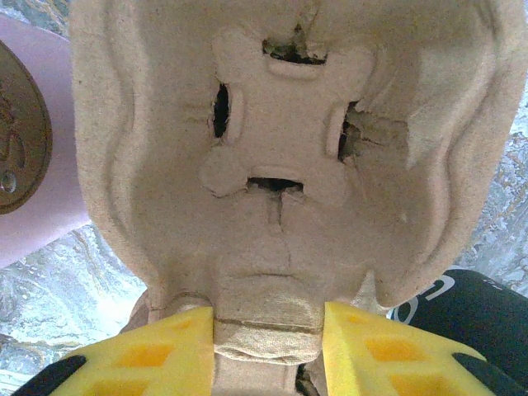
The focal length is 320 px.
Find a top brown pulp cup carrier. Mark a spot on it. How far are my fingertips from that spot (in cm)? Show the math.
Where the fingertips would meet: pixel (268, 320), depth ≈ 9.3 cm
Top brown pulp cup carrier: pixel (281, 149), depth ≈ 12.2 cm
Forward = object depth - fingertip depth = 12.2 - 9.3 = 2.9 cm
Right of the fingertips ≈ 0.5 cm
Down from the fingertips ≈ -5.4 cm
Straight-line distance = √(forward² + right² + down²) = √(2.9² + 0.5² + (-5.4)²) = 6.1 cm
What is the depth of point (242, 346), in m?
0.089
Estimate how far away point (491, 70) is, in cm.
7.8
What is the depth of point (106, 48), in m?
0.072
